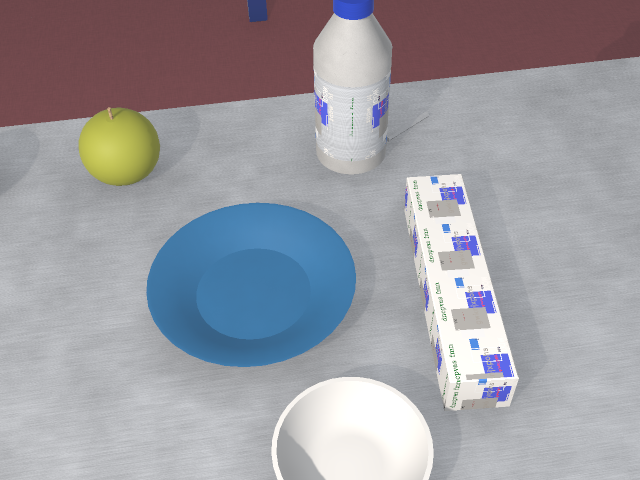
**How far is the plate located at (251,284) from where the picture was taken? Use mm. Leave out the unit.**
564

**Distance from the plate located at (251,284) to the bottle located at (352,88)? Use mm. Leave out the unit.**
166

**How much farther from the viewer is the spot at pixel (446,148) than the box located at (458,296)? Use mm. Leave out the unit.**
152

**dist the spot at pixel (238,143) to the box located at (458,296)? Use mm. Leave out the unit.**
261

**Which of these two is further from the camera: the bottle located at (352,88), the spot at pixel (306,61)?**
spot at pixel (306,61)

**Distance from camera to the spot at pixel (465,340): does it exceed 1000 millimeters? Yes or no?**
no

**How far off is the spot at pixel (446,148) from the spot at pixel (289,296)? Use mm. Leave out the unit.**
209

